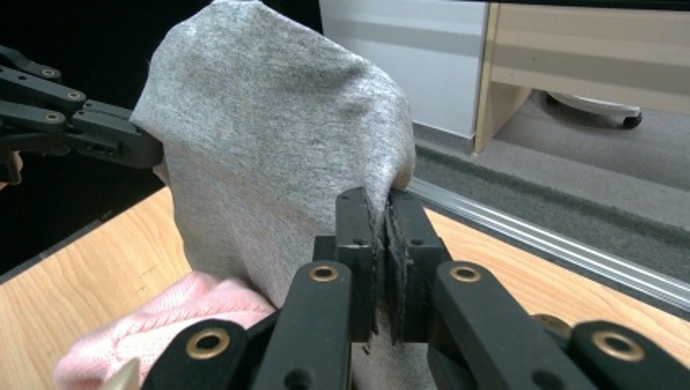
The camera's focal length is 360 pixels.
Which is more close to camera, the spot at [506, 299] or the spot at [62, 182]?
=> The spot at [506, 299]
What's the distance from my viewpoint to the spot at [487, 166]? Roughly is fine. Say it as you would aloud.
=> One hundred thirty-nine centimetres
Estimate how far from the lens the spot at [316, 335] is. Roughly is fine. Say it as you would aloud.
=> Five centimetres
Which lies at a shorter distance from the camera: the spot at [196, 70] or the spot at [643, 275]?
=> The spot at [196, 70]
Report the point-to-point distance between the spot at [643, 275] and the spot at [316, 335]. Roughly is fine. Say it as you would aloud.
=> One hundred twenty-four centimetres
